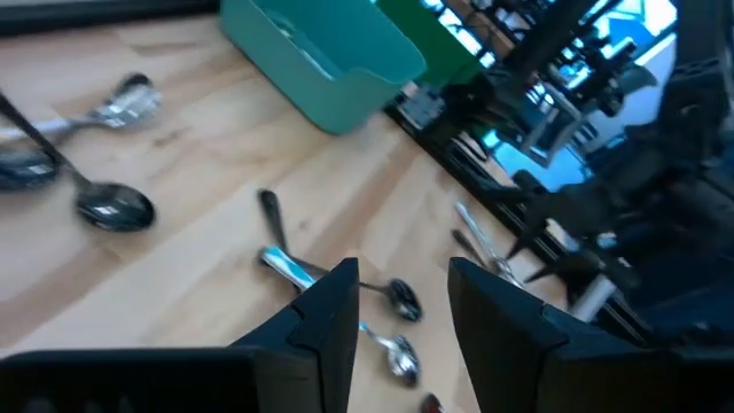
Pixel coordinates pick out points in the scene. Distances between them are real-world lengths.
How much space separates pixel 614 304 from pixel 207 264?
71.8cm

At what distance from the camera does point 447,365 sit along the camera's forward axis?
0.408 metres

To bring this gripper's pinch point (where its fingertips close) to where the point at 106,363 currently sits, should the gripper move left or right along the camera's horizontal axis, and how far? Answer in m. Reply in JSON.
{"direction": "left", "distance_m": 0.035}

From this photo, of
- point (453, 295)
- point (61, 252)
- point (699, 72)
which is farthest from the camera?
point (699, 72)

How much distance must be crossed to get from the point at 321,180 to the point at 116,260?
23.5cm

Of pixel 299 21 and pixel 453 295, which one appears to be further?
pixel 299 21

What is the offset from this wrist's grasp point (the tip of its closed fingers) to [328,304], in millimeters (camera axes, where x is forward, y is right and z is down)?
(-35, -19, 0)

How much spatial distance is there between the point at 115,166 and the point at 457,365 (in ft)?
1.288

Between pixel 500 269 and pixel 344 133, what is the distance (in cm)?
30.7

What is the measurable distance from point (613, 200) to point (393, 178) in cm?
27.5

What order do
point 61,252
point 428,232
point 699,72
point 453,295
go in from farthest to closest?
1. point 428,232
2. point 699,72
3. point 61,252
4. point 453,295

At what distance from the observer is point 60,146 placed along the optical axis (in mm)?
298

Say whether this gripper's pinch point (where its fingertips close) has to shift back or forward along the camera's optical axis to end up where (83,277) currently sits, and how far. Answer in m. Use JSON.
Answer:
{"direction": "forward", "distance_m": 0.149}

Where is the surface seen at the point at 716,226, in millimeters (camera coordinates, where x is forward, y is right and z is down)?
(342, 321, 15)

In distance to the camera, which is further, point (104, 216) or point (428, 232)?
point (428, 232)

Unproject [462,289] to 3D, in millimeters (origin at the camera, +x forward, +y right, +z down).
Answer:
(91, 23, 20)

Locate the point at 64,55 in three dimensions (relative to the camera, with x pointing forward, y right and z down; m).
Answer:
(0.346, -0.288, -0.146)

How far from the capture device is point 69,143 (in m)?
0.304

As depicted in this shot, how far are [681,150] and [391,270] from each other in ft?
1.055

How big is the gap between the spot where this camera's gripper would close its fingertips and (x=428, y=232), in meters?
0.420

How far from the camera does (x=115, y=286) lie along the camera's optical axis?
0.876ft

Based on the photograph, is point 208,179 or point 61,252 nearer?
point 61,252

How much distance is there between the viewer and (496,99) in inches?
21.52

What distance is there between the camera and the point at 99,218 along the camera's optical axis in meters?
0.269

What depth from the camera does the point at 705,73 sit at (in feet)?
1.179

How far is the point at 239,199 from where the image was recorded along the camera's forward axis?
37.2 centimetres

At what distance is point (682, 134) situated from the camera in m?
0.364
